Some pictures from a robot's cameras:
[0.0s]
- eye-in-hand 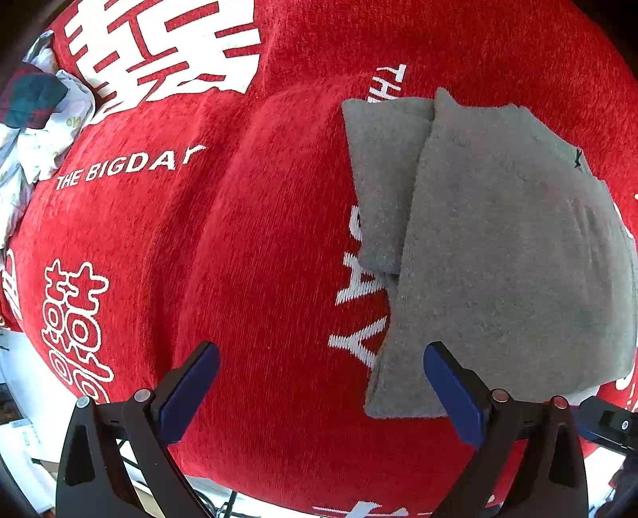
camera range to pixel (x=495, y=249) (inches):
5.4
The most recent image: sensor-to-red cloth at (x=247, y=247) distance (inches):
7.2
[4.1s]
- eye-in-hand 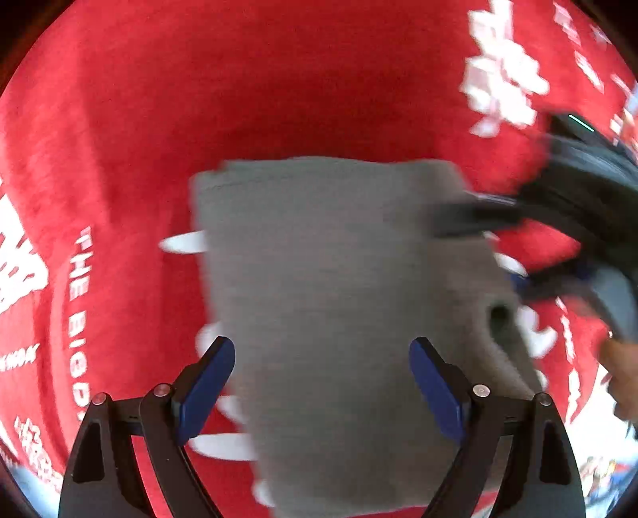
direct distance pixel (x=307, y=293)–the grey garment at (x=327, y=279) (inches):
0.8
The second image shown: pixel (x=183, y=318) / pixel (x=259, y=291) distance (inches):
3.2
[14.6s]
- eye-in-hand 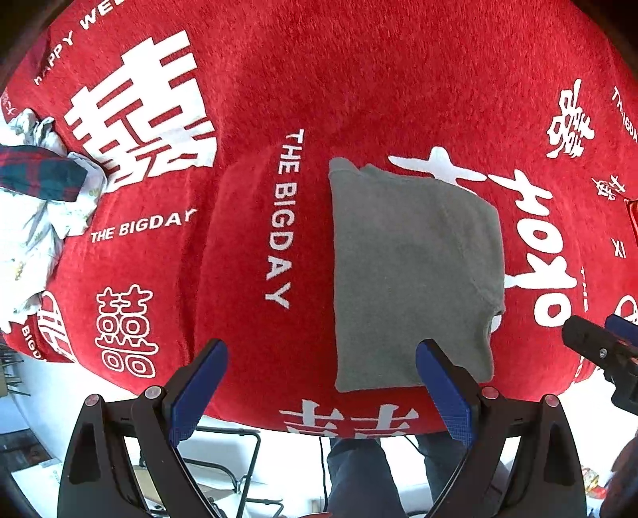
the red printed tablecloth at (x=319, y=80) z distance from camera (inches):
11.4
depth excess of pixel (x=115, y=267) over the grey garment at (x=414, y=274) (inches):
3.3
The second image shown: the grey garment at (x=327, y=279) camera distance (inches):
7.7
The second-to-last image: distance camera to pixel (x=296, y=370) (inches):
6.8
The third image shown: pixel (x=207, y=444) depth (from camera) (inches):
28.7
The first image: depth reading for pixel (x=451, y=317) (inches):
5.3
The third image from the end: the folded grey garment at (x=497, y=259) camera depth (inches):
5.3
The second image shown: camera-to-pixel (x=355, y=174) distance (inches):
8.8
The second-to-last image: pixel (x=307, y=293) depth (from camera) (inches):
7.6
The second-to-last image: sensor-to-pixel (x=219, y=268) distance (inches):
7.8
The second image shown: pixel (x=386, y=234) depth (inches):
8.2
